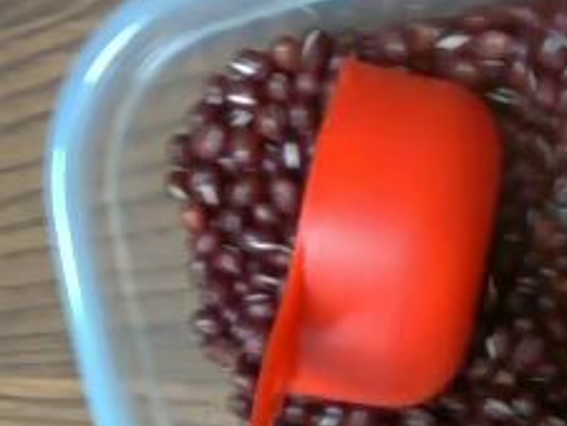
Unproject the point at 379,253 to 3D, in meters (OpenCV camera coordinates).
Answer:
(0.016, 0.007, 0.136)

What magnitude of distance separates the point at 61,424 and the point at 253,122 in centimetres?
14.3

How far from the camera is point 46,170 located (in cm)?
24.4

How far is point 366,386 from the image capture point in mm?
144

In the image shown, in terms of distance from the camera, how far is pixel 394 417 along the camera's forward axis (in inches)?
6.57

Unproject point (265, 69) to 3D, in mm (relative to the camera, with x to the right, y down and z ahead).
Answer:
(-3, -28, 163)

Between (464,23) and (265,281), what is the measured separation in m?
0.063

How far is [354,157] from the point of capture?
138 mm

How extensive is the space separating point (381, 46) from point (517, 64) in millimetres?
26

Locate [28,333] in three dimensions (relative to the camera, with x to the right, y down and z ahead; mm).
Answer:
(-81, 39, 258)

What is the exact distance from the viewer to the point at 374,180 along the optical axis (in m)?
0.137

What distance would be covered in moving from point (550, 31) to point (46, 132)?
0.493ft

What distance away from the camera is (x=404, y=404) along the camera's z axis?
0.149 m

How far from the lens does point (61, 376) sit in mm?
255

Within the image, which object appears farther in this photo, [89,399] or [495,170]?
[89,399]

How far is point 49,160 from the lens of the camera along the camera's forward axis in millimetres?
243

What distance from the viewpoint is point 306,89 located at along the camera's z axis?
15.9cm

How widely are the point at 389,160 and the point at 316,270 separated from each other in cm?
2.2
